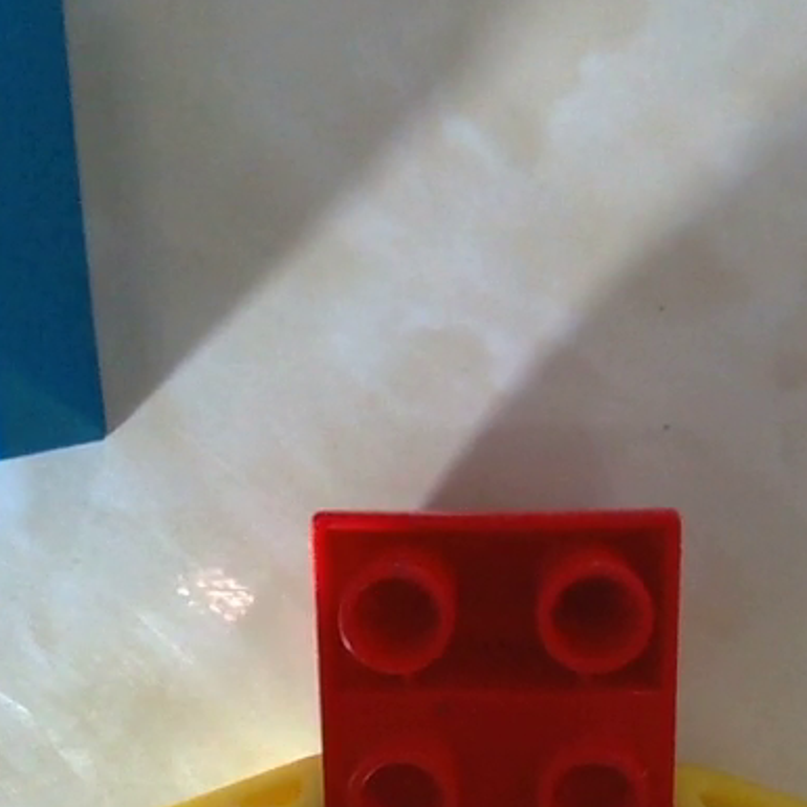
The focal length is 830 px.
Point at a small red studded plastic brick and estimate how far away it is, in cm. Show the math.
Location: (497, 648)
Opposite edges: (323, 752), (671, 752)
Size in pixels = 671 - 323 = 348 px
Real size: about 3.1 cm
Depth = focal length * real size / size in pixels = 830 * 3.1 / 348 = 7.4 cm
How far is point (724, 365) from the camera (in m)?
0.09
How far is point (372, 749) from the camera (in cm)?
7.1
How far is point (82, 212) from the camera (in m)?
0.09
